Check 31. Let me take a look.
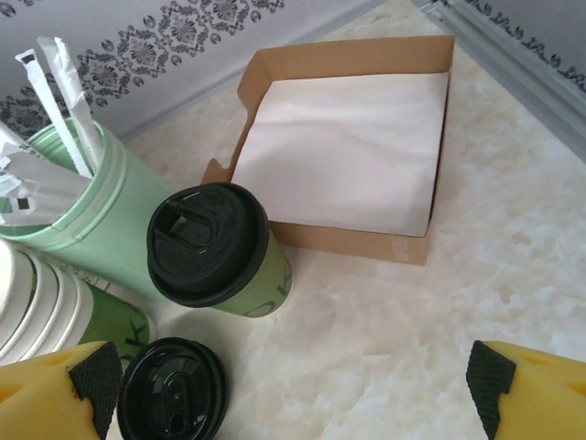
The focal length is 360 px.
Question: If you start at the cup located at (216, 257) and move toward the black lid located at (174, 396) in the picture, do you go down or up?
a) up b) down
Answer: b

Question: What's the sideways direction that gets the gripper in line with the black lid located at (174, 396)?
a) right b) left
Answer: b

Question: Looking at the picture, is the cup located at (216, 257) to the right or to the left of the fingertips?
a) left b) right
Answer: a

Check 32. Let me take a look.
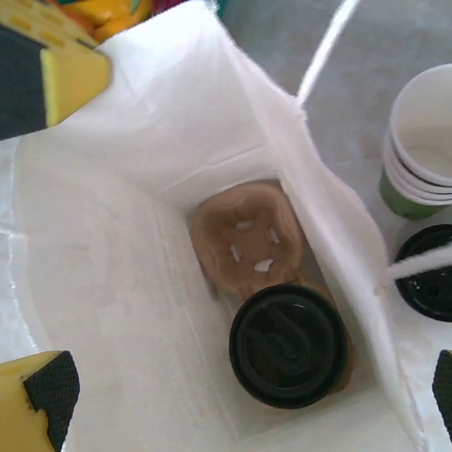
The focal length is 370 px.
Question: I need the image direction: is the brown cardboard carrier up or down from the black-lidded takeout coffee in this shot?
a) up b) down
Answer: a

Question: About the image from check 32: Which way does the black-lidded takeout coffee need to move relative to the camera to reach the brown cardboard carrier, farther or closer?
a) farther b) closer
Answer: a

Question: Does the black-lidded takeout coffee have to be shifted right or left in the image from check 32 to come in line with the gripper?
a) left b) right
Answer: a

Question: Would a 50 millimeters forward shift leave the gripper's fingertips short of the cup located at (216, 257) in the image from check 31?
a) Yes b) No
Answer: a

